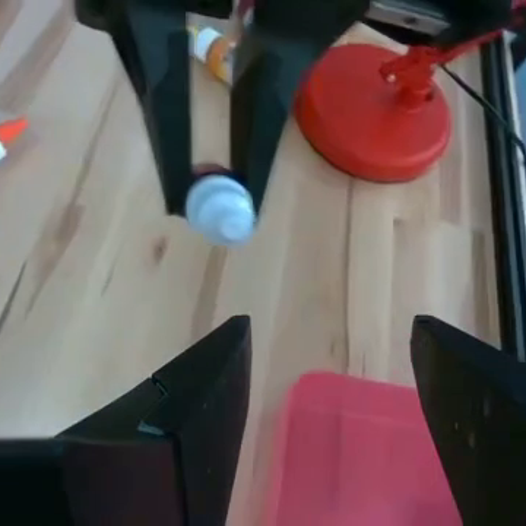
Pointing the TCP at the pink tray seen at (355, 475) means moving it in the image down.
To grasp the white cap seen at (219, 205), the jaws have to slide left.
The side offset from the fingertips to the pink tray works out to 28 millimetres right.
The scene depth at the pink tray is 313 millimetres.
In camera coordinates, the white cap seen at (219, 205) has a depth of 122 millimetres.
